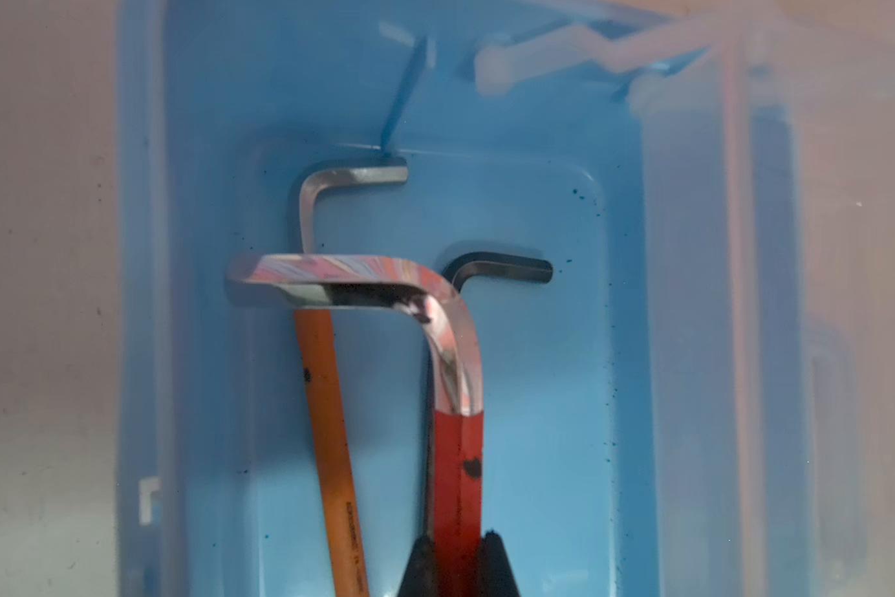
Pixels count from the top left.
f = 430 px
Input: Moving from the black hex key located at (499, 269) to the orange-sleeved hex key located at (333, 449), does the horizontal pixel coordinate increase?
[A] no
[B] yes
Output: [A] no
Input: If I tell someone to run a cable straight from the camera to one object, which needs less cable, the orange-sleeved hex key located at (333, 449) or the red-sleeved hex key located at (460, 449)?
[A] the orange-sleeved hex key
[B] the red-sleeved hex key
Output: [B] the red-sleeved hex key
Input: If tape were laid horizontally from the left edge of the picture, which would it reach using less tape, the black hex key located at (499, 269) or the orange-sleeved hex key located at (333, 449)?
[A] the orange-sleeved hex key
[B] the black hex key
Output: [A] the orange-sleeved hex key
